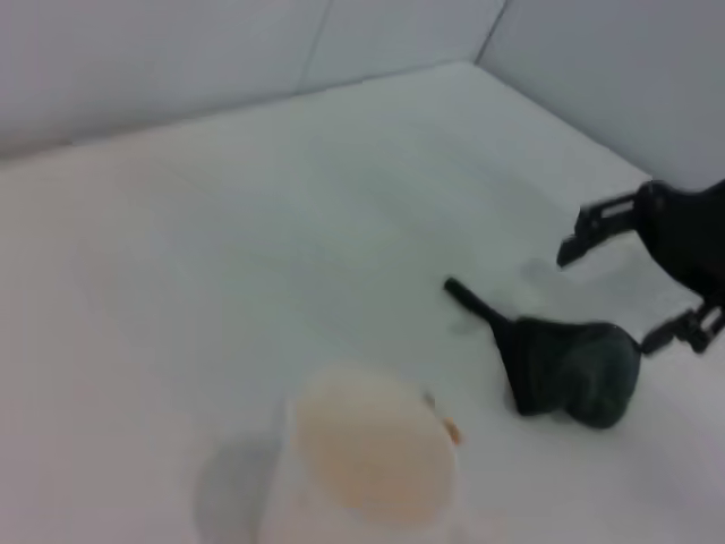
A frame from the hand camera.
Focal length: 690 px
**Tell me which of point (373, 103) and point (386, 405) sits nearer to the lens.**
Pretty sure it's point (386, 405).

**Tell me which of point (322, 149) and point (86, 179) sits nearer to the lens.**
Pretty sure it's point (86, 179).

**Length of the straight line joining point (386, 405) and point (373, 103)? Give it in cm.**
Approximately 49.0 cm.

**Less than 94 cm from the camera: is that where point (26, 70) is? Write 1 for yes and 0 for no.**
1

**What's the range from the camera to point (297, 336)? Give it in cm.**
42.4 cm.

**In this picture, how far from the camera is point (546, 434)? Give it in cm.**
Maybe 44.1 cm.

